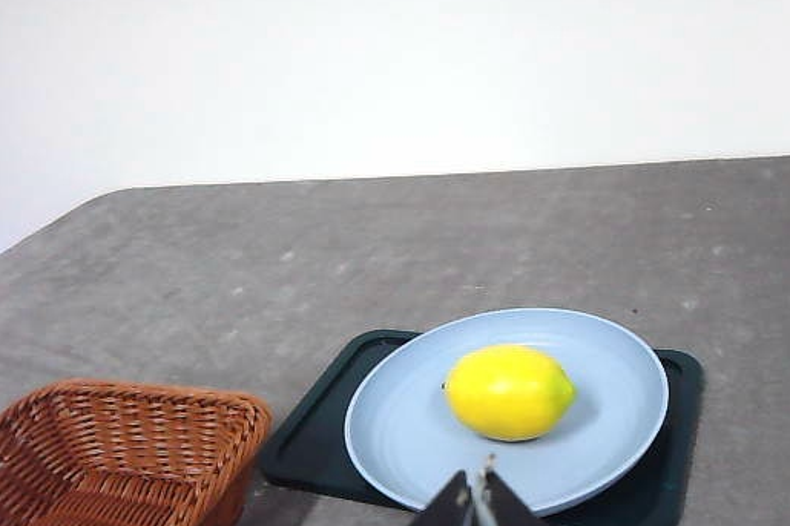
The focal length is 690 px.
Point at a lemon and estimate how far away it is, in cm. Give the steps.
Location: (508, 390)
Opposite edges: (463, 358), (554, 426)
Size in the image = √((554 - 463)² + (426 - 358)²) = 114 px
Physical size ≈ 6.6 cm
Depth = focal length · physical size / size in the image = 690 · 6.6 / 114 = 39.9 cm
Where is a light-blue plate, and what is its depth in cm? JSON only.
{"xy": [617, 374], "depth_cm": 44.2}
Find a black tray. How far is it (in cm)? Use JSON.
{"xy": [655, 502], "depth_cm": 36.9}
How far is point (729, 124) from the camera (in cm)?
69.0
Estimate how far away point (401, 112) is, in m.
0.79
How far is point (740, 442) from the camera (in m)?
0.40
